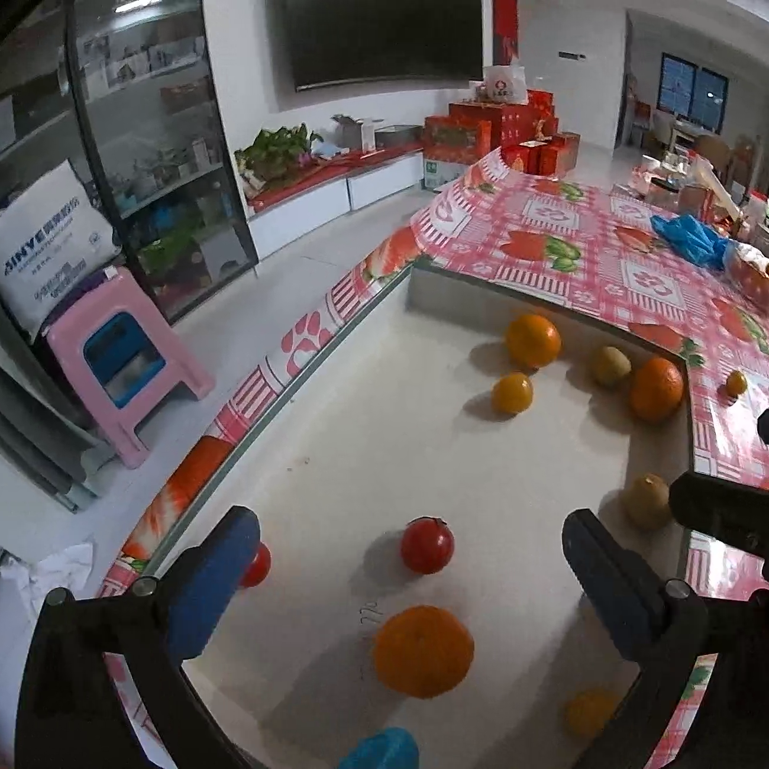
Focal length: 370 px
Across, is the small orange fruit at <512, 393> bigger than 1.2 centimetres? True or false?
True
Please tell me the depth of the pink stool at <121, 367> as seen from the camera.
Looks like 96.3 centimetres.
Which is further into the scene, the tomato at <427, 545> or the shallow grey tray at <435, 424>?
The shallow grey tray, by depth.
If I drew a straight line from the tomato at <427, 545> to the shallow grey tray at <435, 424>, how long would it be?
Roughly 8.0 centimetres in a straight line.
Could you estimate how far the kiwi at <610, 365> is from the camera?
Close to 20.8 centimetres.
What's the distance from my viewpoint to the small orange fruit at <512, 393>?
20.0 centimetres, roughly.
